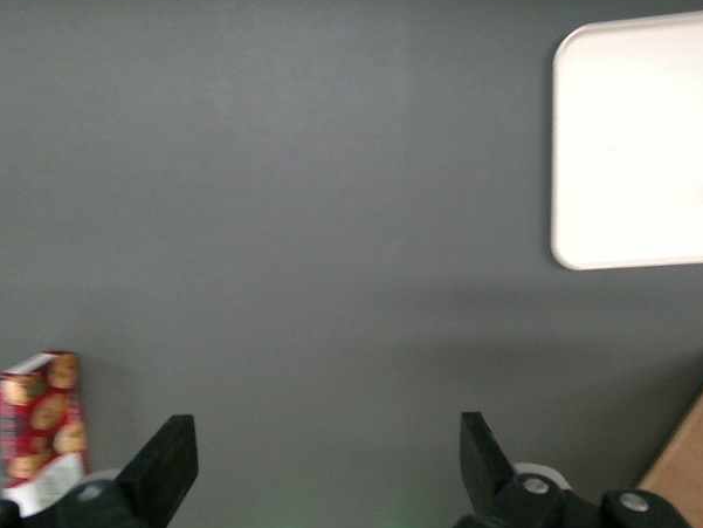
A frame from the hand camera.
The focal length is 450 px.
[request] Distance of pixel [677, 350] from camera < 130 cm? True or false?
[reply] true
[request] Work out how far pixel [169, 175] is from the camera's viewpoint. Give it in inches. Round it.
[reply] Roughly 22 in from the viewpoint.
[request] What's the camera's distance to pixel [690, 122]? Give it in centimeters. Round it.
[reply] Its depth is about 50 cm.
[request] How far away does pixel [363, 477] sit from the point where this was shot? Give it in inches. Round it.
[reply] Looks like 25 in.
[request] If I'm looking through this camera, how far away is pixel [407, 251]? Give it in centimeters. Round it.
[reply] That's 55 cm.
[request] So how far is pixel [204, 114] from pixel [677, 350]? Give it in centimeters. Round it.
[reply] Around 64 cm, point to point.
